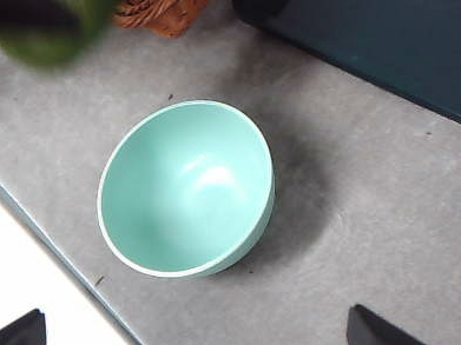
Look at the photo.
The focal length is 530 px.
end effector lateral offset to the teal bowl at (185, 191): left: 0.9 cm
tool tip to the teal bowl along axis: 26.0 cm
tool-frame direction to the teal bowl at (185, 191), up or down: down
